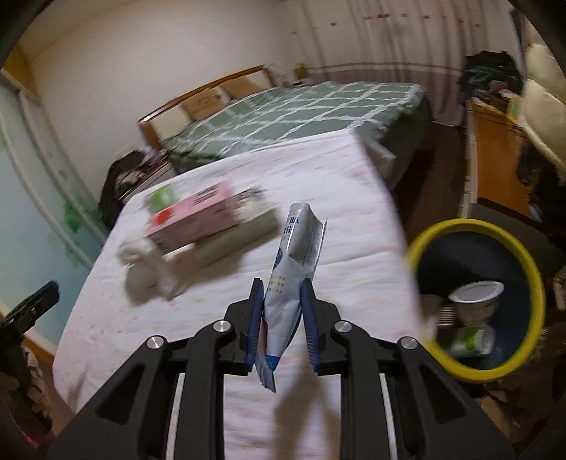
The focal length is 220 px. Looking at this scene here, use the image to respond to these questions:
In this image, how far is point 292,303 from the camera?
0.11 metres

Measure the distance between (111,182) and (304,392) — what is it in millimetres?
2317

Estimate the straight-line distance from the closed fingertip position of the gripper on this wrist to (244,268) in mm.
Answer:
128

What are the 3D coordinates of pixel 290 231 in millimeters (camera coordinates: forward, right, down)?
(131, 6, 0)

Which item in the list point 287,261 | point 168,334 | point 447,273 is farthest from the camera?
point 447,273

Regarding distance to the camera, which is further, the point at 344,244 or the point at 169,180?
the point at 169,180

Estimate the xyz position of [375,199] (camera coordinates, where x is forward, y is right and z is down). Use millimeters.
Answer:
(266, 126, -42)

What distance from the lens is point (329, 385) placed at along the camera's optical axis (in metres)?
0.14

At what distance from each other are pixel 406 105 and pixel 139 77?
261.9 cm

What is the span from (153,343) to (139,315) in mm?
246

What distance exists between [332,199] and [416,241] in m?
0.14

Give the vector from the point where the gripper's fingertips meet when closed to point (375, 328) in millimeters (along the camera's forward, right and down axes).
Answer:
(27, 79, 45)

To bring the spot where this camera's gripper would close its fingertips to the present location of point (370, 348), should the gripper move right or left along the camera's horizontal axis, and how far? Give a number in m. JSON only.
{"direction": "right", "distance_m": 0.030}

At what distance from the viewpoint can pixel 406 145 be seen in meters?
1.13

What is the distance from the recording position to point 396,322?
0.15m

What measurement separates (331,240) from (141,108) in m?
2.62

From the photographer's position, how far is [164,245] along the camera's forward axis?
25.7 centimetres

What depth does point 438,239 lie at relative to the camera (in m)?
0.26

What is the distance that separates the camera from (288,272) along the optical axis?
118 mm

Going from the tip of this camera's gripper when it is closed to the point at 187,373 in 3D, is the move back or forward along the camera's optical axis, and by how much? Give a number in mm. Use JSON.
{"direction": "back", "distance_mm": 78}

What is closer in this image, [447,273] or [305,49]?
[447,273]

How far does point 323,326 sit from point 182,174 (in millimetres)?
529

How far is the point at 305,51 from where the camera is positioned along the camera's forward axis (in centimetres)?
251.8

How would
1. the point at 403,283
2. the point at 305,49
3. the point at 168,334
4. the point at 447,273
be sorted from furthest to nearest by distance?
1. the point at 305,49
2. the point at 447,273
3. the point at 168,334
4. the point at 403,283

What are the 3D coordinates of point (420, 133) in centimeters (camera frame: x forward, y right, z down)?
(131.7, 109.9, -76.8)

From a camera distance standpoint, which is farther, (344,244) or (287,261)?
(344,244)

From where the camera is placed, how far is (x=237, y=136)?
1.38m
